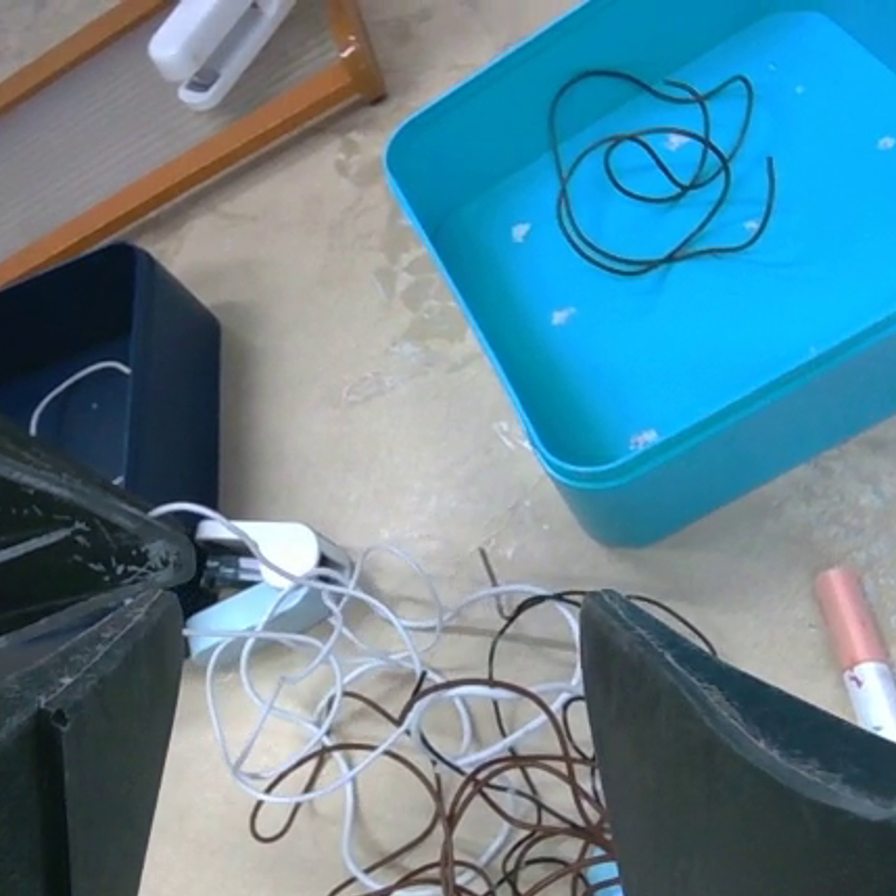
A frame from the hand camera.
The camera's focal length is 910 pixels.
If the white stapler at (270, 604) were pushed a little toward the left edge of the frame, would it get farther from the centre?
=> yes
Should a rope on the white stapler be pulled leftwards to centre it in the frame?
=> no
